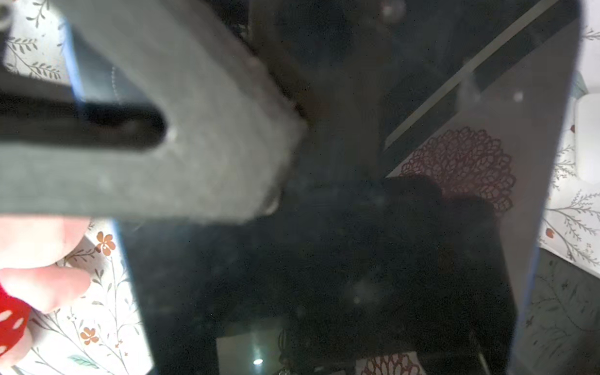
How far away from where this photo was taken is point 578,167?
0.767ft

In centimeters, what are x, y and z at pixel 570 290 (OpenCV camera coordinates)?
(16.4, 5.8, 18.4)

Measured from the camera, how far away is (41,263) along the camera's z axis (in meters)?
0.272

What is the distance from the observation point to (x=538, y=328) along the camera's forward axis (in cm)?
19.5

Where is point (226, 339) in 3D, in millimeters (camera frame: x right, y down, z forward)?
(-13, 25, 65)

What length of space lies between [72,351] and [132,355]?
0.178 ft

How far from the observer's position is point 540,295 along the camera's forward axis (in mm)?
201

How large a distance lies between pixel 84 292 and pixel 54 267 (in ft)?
0.131

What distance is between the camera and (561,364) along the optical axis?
0.579 feet

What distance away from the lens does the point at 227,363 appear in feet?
0.220

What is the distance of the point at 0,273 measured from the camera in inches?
10.74

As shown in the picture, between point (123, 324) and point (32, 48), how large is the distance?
9.41 inches

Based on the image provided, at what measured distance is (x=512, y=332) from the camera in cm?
6.1

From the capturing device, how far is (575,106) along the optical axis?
0.229 m

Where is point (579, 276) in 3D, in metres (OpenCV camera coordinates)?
(0.168, 0.050, 0.181)
